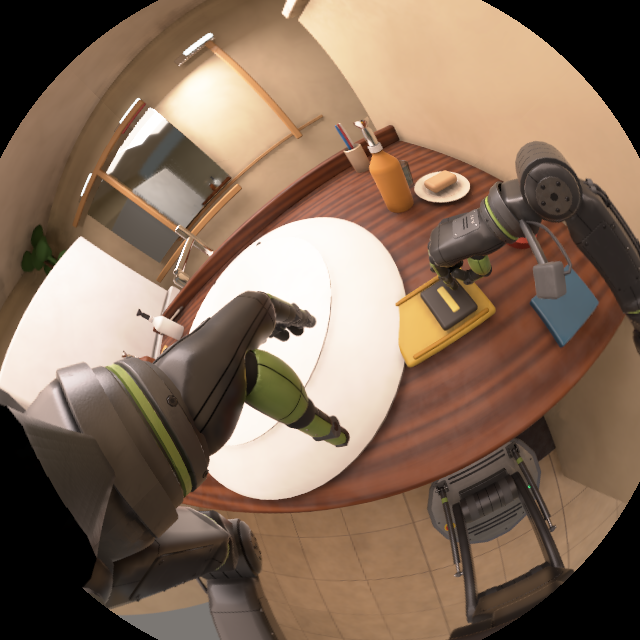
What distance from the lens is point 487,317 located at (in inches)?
10.69

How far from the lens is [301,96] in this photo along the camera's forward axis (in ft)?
3.642

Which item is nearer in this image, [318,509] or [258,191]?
[318,509]

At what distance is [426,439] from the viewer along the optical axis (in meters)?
0.270

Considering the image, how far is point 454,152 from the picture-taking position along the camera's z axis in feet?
1.443

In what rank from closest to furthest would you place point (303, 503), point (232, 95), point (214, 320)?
1. point (214, 320)
2. point (303, 503)
3. point (232, 95)

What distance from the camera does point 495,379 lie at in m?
0.246

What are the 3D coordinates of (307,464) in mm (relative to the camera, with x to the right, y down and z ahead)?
(-22, 249, 315)

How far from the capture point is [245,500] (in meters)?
0.374

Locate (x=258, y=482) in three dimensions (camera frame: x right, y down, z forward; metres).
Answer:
(-0.126, 0.333, 0.343)

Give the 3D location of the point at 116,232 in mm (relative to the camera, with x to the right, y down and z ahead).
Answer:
(-2052, -882, 1356)

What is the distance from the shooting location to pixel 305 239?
541 mm

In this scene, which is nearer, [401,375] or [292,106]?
[401,375]

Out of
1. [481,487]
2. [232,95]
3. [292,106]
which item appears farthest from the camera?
[292,106]

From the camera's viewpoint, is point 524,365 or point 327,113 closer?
point 524,365

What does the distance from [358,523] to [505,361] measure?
4.165 feet

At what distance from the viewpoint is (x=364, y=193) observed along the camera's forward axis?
0.603m

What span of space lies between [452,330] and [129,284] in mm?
1911

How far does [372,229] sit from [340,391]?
40.6 cm

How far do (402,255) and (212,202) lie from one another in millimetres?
1958

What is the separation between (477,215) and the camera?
7.01 inches

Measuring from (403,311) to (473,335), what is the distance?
13.1 centimetres

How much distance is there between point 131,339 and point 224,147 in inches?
66.47
